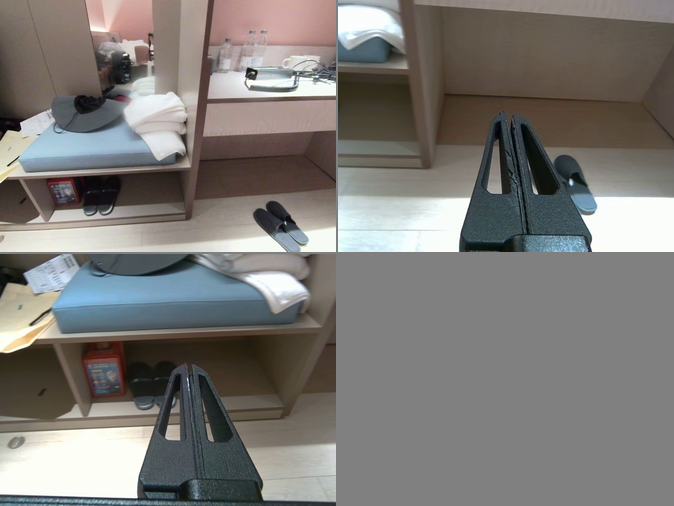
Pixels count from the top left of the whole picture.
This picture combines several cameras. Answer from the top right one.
closer one (the surface at column 560, row 84, the slippers at column 575, row 181): slippers at column 575, row 181
the surface at column 374, row 241 observed depth (m): 0.70
depth separation the surface at column 367, row 175 to the surface at column 470, row 91 (m): 0.46
distance from camera to the surface at column 428, row 169 (m): 0.93
nearer to lens (the surface at column 522, row 73 / the surface at column 460, row 187): surface at column 460, row 187
